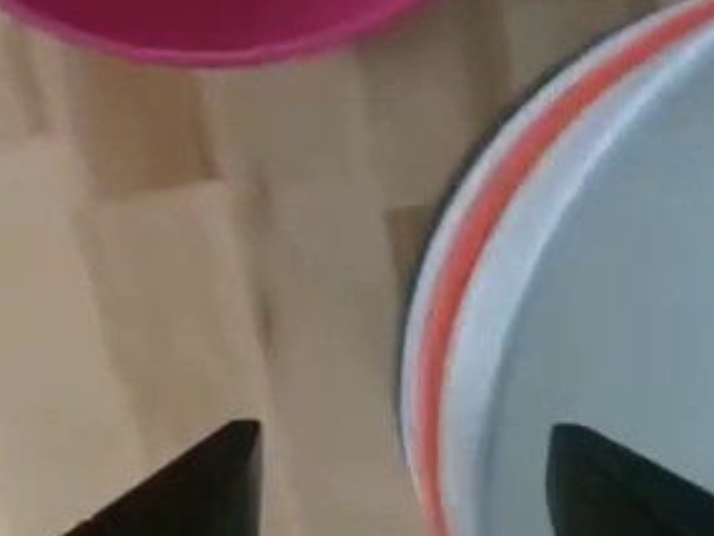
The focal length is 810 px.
Has the surface at (53,482) got more than 55 centimetres of space between it and the camera?

nope

At what distance from the camera does the surface at (8,221) appear (cm)?

23.8

What's the distance from my viewpoint to the surface at (397,184) (cm)?

24.4

